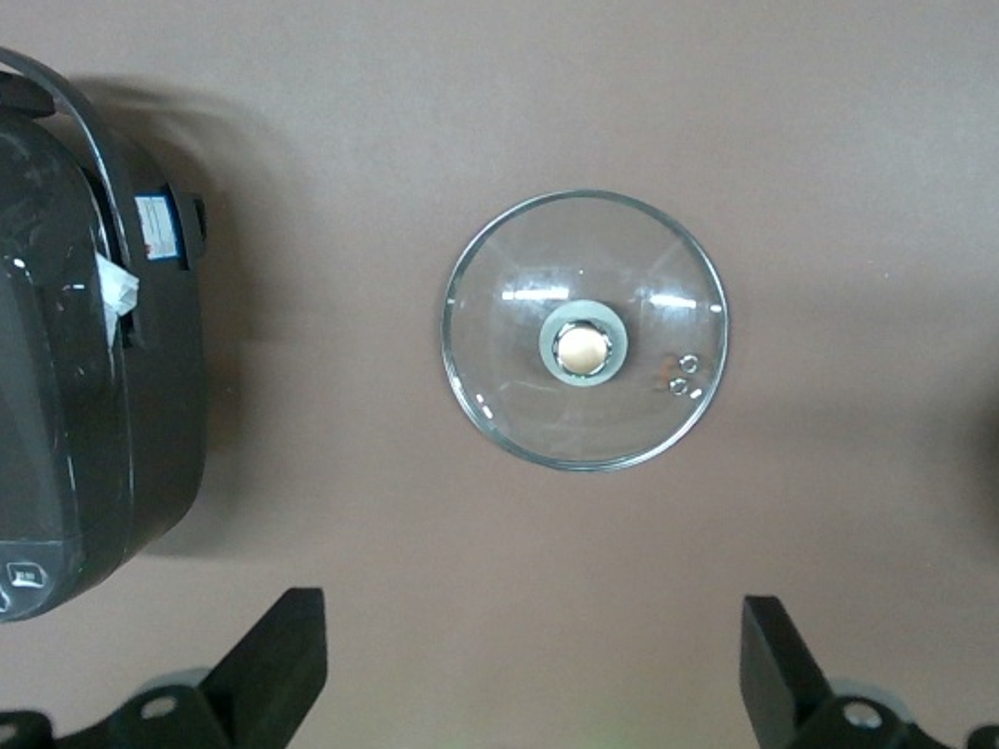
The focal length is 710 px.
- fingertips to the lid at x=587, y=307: 1.6 centimeters right, then 7.3 centimeters up, then 40.5 centimeters forward
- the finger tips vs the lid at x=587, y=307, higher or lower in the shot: lower
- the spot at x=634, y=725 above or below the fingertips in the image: below
